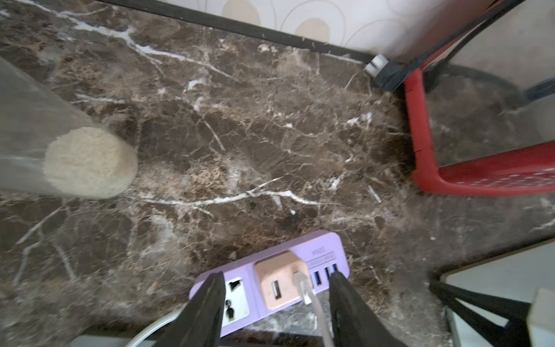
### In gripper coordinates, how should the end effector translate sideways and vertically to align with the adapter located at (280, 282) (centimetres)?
Right 0.5 centimetres; down 4.9 centimetres.

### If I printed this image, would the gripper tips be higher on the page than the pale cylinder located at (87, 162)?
No.

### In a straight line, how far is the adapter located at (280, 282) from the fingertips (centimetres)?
6.1 centimetres.

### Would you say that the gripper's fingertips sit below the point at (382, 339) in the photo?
No.

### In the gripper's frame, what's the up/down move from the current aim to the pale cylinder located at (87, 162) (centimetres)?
Up 3.0 centimetres.

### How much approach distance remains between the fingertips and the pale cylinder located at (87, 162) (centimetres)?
7.0 centimetres.

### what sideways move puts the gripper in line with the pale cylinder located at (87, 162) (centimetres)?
Left 13.9 centimetres.

